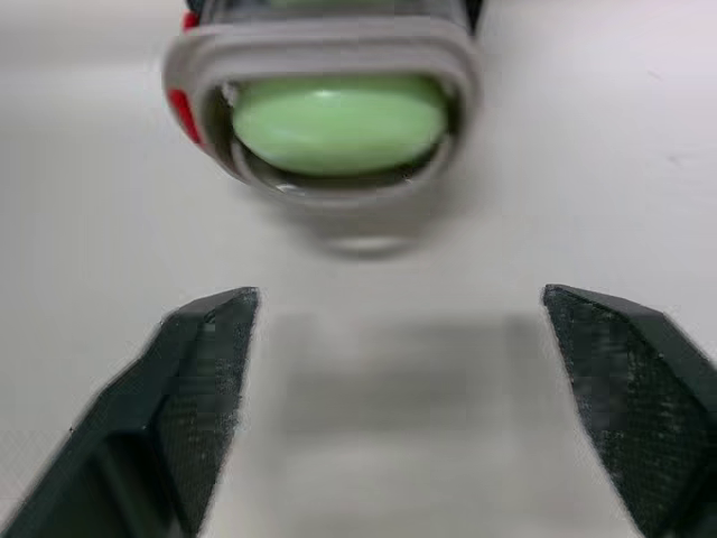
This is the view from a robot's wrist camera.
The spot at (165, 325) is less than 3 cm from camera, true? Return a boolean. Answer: False
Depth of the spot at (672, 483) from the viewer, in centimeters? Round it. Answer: Approximately 6 cm.
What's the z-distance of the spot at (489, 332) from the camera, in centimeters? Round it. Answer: 11 cm, roughly.
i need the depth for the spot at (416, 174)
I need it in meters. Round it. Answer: Somewhere near 0.10 m.
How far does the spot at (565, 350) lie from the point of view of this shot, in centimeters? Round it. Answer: Maybe 9 cm.
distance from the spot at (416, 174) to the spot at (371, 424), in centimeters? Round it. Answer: They're about 6 cm apart.
